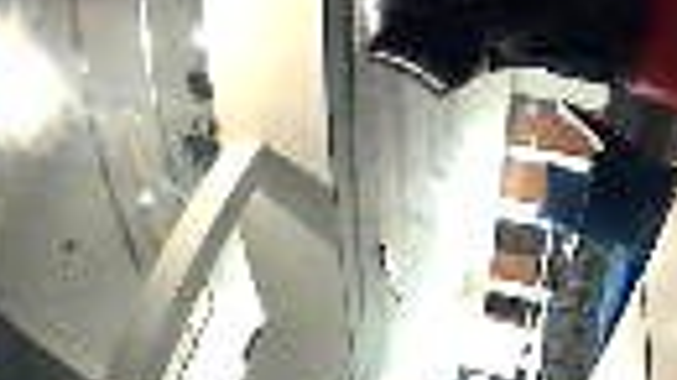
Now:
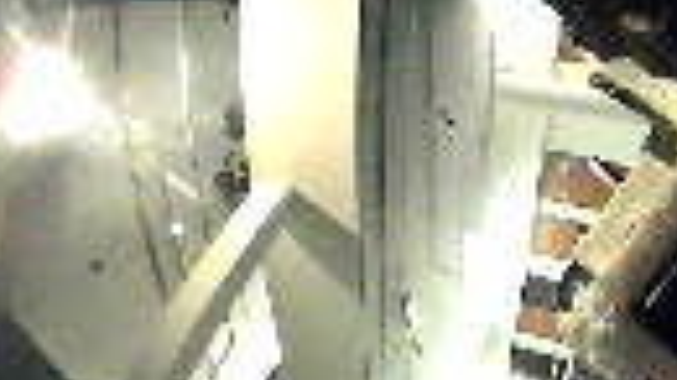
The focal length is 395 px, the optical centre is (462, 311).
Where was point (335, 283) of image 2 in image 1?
[312, 236]
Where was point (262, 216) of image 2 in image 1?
[235, 176]
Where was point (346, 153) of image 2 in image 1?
[316, 107]
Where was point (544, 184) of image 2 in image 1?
[511, 128]
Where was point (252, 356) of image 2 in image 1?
[233, 318]
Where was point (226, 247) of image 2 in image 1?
[200, 211]
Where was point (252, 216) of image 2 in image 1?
[224, 177]
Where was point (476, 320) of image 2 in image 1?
[452, 266]
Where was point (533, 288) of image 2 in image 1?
[505, 232]
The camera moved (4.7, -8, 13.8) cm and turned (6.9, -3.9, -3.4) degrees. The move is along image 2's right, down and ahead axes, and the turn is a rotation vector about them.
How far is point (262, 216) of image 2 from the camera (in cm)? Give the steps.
Match in image 1: (235, 176)
Lens distortion: too large to triangulate
Depth by eye: about 345.5 cm
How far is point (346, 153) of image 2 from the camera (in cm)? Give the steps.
Match in image 1: (316, 107)
Lens distortion: too large to triangulate
Depth by eye: about 320.1 cm
